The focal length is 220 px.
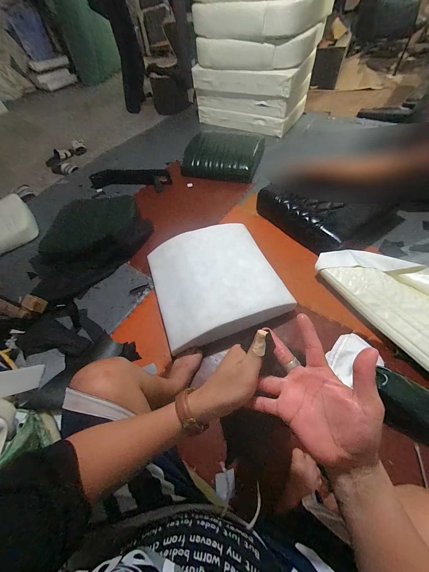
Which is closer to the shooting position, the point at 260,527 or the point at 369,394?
the point at 369,394

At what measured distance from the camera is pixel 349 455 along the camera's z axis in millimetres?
239

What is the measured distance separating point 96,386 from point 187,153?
1.634 metres

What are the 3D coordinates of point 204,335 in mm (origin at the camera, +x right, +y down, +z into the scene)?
(-38, 184, 803)

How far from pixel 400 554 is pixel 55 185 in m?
2.290

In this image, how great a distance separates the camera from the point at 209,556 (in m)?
0.294

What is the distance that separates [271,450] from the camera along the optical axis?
656mm

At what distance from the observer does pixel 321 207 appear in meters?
1.037

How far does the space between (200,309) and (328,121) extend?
215.2cm

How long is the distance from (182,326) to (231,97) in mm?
2002

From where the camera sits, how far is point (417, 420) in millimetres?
636

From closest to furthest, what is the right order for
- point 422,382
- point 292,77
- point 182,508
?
point 182,508 → point 422,382 → point 292,77

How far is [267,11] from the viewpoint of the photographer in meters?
1.368

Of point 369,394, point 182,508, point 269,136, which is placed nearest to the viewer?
point 369,394

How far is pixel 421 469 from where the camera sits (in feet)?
2.016

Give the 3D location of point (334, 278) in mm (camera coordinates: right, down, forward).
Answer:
(495, -29, 895)

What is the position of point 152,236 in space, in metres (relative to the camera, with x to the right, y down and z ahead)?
(-0.333, -0.270, 1.172)

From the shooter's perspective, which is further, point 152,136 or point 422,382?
point 152,136

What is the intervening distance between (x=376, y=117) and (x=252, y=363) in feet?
7.897

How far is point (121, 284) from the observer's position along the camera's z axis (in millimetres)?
1065

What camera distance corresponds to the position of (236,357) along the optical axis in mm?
306

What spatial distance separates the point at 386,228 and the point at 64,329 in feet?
5.302

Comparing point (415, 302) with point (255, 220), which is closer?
point (415, 302)
